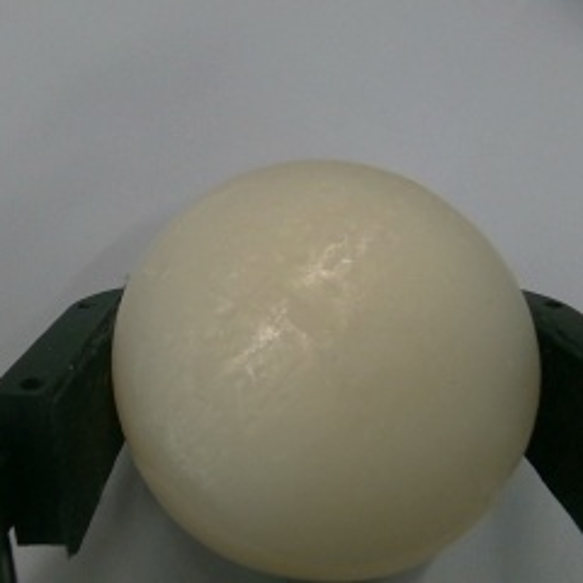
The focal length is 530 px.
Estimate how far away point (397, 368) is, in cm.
6.6
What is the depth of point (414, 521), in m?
0.065
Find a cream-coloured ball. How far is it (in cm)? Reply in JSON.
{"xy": [326, 368], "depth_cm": 6.6}
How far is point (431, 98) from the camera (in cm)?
13.7
